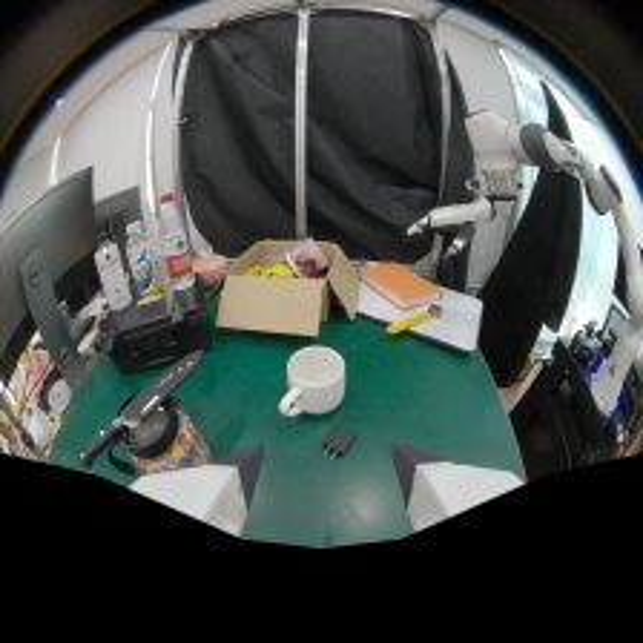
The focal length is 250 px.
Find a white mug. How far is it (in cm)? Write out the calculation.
Position in the image: (317, 374)
Opposite edges: (311, 348), (311, 411)
Span in pixels = 411 - 348 = 63 px
Physical span: about 10.3 cm
Distance = focal length * physical span / span in pixels = 250 * 10.3 / 63 = 40.9 cm
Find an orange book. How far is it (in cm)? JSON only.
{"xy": [400, 285], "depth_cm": 67.4}
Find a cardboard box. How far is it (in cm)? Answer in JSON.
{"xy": [268, 305], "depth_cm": 53.1}
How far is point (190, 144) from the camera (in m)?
0.672
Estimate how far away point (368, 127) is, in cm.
64.0
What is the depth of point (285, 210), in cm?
86.6
